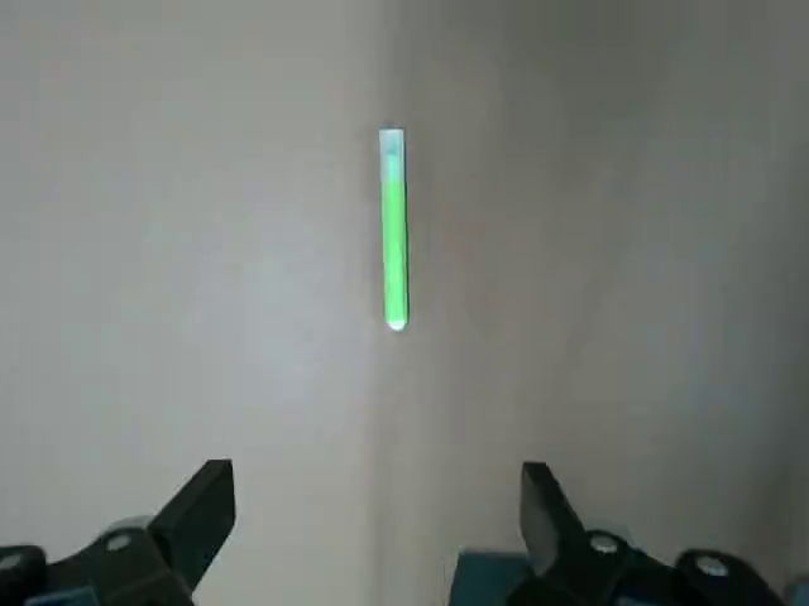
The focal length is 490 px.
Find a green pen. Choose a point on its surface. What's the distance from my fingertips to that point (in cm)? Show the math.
Where the fingertips would meet: pixel (380, 468), depth ≈ 15.6 cm
Green pen: pixel (392, 138), depth ≈ 31.6 cm
Ahead = object depth − fingertip depth = 31.6 − 15.6 = 16.0 cm
Right of the fingertips ≈ -0.1 cm
Down from the fingertips ≈ -16.1 cm
Total distance = √(ahead² + right² + down²) = √(16.0² + (-0.1)² + (-16.1)²) = 22.7 cm
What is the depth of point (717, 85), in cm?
30.7
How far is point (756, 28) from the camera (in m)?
0.30
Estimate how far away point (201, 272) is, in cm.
34.2
